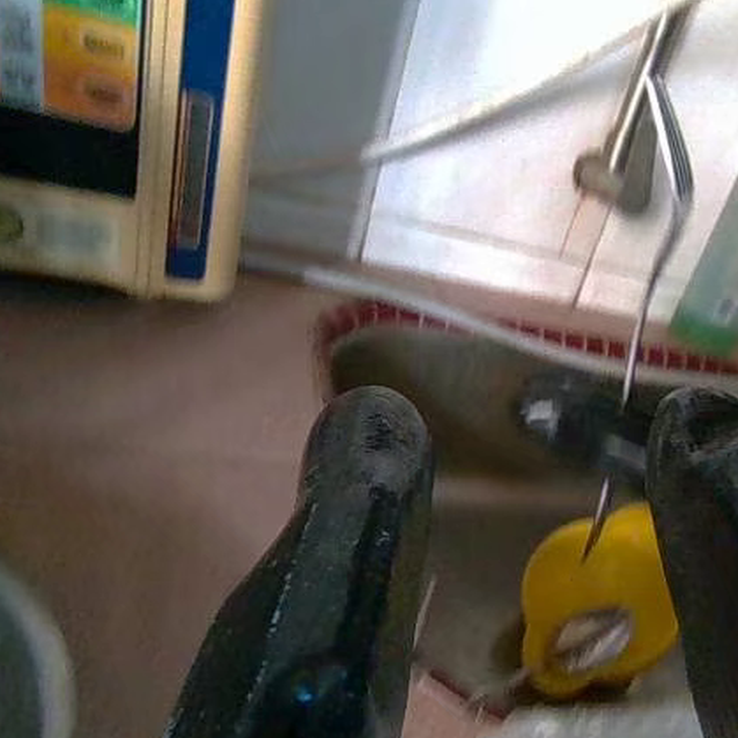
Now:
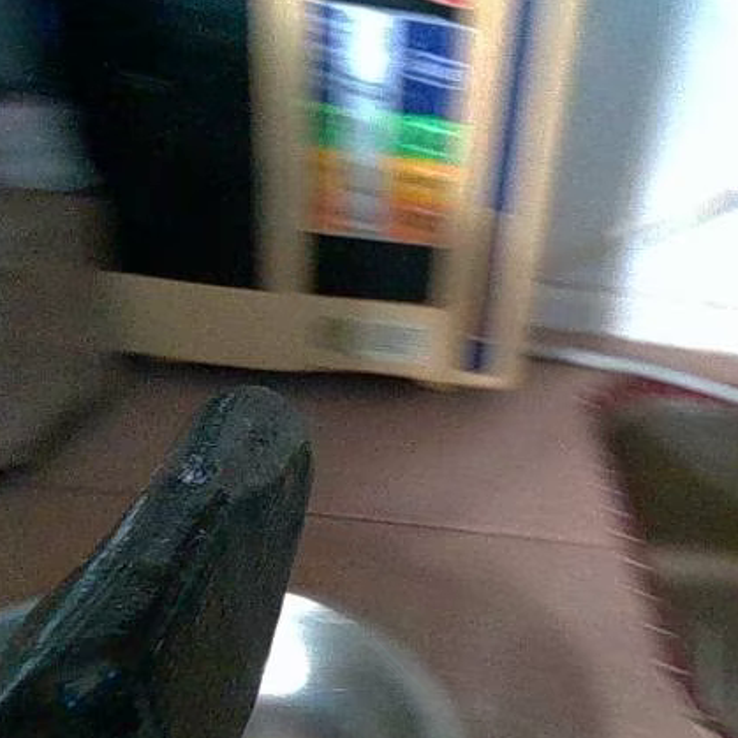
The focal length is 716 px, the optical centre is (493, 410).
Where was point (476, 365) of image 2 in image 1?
[179, 271]
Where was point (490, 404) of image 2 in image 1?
[203, 316]
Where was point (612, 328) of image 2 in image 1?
[351, 249]
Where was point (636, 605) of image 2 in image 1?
hidden
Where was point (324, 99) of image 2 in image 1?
out of view
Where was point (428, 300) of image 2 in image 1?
[116, 190]
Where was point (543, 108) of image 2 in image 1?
out of view
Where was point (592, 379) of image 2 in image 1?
[326, 297]
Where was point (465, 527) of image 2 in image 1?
[153, 447]
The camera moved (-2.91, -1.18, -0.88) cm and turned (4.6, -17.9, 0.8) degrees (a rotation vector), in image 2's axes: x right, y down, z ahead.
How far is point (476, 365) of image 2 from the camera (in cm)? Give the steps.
In image 1: (179, 271)
Lens distortion: small
Without the rotation = (179, 271) rotated by (-4.6, 17.9, -0.8) degrees = (421, 341)
Shift in x = 421 − 476 = -55 px
Pixels from centre = 421 − 493 = -72 px
Depth = (focal length × move right − pixels from centre × move ahead) ÷ shift = (716 × (-2.91) − (-72) × (-0.88)) ÷ (-55) = (-2083.56 − 63.36) ÷ (-55) = -2146.92 ÷ (-55) = 39.0 cm
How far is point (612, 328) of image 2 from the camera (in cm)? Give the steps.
In image 1: (351, 249)
Lens distortion: small
Without the rotation = (351, 249) rotated by (-4.6, 17.9, -0.8) degrees = (576, 311)
Shift in x = 576 − 612 = -36 px
Pixels from centre = 576 − 493 = 83 px
Depth = (focal length × move right − pixels from centre × move ahead) ÷ shift = (716 × (-2.91) − 83 × (-0.88)) ÷ (-36) = (-2083.56 − (-73.04)) ÷ (-36) = -2010.52 ÷ (-36) = 55.8 cm
